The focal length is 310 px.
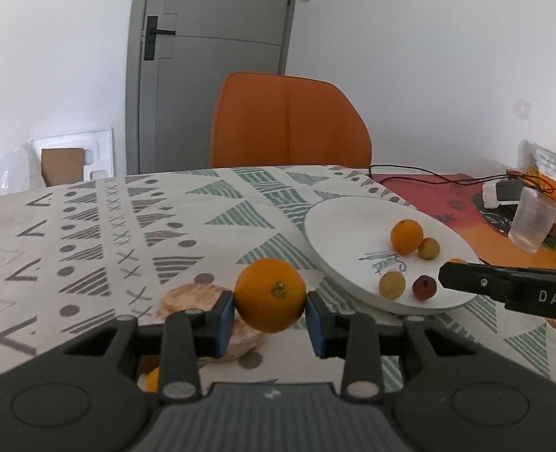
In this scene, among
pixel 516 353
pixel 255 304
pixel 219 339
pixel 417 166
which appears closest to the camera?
pixel 219 339

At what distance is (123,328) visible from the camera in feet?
0.272

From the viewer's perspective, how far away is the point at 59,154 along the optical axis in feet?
4.165

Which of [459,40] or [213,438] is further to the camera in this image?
[459,40]

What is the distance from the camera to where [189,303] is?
22.4 cm

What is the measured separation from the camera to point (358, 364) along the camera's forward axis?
0.233ft

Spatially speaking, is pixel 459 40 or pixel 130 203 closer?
pixel 130 203

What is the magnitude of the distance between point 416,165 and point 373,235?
2.548ft

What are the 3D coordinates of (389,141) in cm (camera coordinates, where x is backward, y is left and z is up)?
(-111.0, -42.1, 31.9)

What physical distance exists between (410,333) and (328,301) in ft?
0.633

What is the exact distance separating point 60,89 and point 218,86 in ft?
2.772

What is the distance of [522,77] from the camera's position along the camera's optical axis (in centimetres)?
59.1

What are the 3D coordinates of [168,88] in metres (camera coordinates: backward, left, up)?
(-1.434, 0.556, 0.706)

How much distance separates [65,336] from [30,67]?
1.579 m

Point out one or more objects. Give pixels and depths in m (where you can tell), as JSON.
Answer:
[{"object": "orange chair", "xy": [290, 123], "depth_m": 0.829}, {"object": "small red fruit", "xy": [424, 286], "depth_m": 0.274}, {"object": "white plate", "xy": [342, 224], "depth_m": 0.361}, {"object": "small orange fruit", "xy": [153, 381]}, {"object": "plastic cup", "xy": [534, 216], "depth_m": 0.415}]

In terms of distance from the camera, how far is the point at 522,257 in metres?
0.417

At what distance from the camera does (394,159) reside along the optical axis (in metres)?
1.101

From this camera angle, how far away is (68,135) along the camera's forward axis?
128.0cm
